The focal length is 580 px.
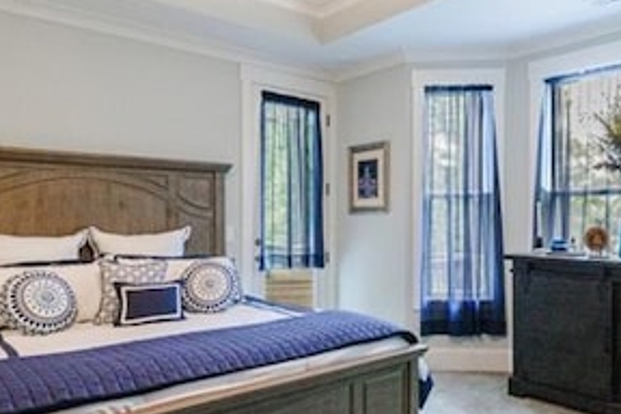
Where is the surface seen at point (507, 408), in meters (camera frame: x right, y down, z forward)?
(1.26, 1.28, 3.61)

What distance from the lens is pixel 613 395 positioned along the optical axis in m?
3.35

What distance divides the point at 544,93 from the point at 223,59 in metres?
2.44

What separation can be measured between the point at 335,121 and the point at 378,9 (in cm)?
142

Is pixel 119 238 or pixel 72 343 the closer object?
pixel 72 343

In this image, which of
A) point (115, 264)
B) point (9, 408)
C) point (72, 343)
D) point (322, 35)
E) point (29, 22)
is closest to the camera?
point (9, 408)

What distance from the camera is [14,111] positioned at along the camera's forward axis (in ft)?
11.8

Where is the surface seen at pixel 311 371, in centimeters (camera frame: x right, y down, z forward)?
(1, 70, 241)

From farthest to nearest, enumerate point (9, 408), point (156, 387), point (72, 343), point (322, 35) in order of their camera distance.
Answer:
1. point (322, 35)
2. point (72, 343)
3. point (156, 387)
4. point (9, 408)

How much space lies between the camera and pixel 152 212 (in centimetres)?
404

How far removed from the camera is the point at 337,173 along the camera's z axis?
5.19 m

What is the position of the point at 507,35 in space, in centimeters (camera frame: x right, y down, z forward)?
(144, -124, 423)

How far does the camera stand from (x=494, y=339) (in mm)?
4489

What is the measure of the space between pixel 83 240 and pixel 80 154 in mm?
577

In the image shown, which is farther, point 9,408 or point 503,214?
point 503,214

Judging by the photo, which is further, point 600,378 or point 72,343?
point 600,378

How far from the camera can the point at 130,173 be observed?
3.96 meters

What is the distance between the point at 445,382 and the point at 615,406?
1.18 meters

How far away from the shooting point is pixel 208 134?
14.5ft

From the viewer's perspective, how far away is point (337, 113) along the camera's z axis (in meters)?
5.22

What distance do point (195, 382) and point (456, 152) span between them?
3.15 metres

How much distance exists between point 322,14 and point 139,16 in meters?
1.32

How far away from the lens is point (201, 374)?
2.13 meters
